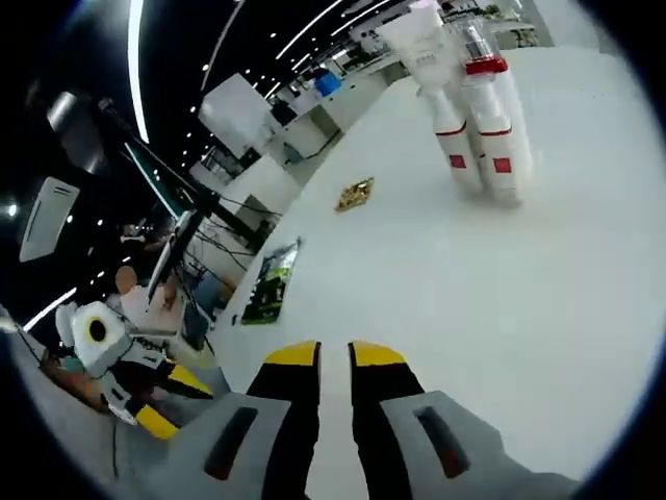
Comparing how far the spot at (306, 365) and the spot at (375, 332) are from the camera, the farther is the spot at (375, 332).
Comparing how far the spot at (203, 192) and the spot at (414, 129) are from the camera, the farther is the spot at (203, 192).
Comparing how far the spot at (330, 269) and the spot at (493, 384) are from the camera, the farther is the spot at (330, 269).
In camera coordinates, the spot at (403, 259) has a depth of 218 millimetres.
